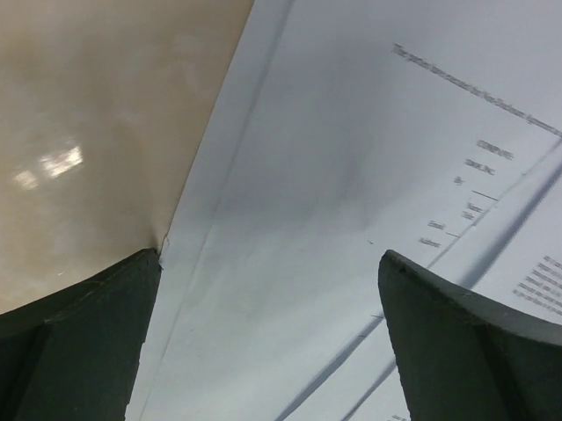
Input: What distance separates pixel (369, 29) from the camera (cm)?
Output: 13.2 centimeters, roughly.
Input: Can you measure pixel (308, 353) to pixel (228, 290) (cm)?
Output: About 5.9 centimeters, straight-line.
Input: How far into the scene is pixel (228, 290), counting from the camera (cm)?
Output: I'd estimate 16.3 centimeters.
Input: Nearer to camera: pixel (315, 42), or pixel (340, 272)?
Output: That would be pixel (315, 42).
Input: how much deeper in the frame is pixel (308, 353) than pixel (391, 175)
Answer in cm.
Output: Depth difference is 3.2 centimeters.
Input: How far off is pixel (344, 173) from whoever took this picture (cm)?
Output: 15.3 centimeters, roughly.
